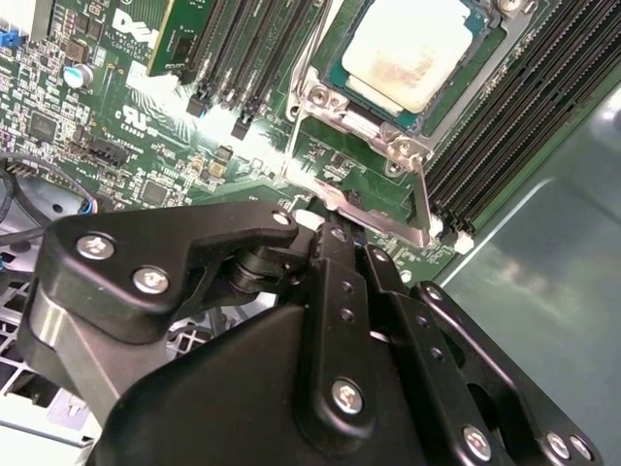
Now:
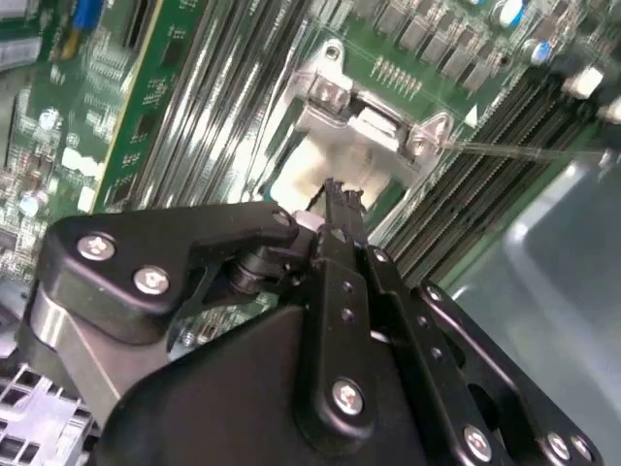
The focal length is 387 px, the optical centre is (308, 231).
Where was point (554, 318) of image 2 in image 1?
out of view
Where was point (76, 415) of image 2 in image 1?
hidden
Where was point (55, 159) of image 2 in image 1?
[105, 24]
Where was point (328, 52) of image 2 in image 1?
out of view
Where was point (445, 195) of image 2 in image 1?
[532, 66]
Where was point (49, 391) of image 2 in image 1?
hidden
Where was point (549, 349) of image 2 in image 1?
out of view
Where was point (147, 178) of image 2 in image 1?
[206, 42]
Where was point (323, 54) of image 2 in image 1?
out of view
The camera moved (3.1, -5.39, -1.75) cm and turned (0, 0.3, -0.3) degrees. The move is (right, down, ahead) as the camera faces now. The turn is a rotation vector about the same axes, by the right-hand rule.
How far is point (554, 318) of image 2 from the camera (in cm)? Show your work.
In image 1: out of view, so can't triangulate
Estimated depth ≈ 15.2 cm
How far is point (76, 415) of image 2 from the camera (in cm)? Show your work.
In image 1: hidden, so can't triangulate
Estimated depth ≈ 23.7 cm
